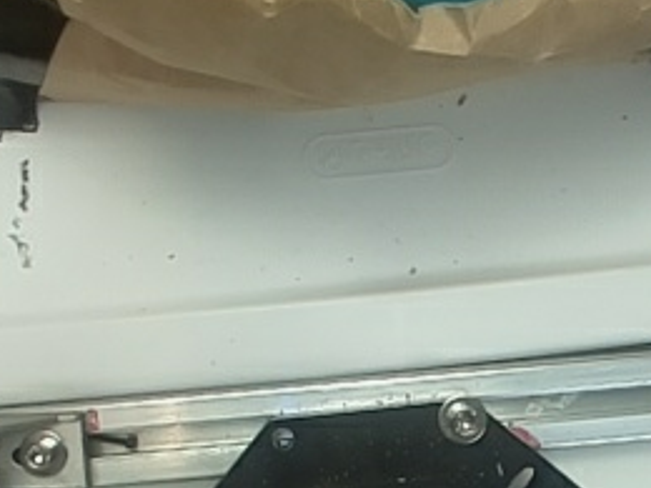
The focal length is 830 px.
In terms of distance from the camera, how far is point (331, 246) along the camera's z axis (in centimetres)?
28.8

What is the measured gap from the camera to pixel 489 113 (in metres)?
0.293

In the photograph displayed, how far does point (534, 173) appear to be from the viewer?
0.290 m

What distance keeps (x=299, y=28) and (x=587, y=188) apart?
0.462 ft

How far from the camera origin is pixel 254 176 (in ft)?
0.953

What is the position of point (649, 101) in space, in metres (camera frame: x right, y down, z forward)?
(0.111, -0.049, 0.293)

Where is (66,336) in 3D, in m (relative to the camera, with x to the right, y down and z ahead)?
(-0.091, 0.032, 0.284)

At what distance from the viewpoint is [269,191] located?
11.41 inches

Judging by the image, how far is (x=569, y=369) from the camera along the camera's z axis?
0.935 feet

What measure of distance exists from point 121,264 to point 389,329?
9.6 cm

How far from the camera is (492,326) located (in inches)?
11.17

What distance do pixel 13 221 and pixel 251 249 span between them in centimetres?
8.5

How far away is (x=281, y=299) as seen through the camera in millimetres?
285

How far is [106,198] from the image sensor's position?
11.39 inches

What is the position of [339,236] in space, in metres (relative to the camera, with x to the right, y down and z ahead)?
(0.005, -0.003, 0.288)
